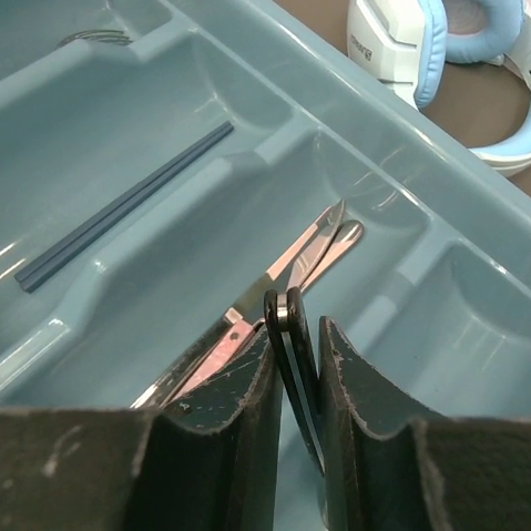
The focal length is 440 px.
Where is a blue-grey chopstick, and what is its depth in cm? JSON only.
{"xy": [48, 264], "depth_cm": 27.8}
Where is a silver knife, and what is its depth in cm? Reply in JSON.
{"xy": [294, 262], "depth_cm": 30.6}
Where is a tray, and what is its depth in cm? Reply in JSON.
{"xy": [473, 298], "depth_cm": 30.8}
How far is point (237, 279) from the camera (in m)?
0.293
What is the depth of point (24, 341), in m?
0.219
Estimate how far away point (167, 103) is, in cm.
32.6
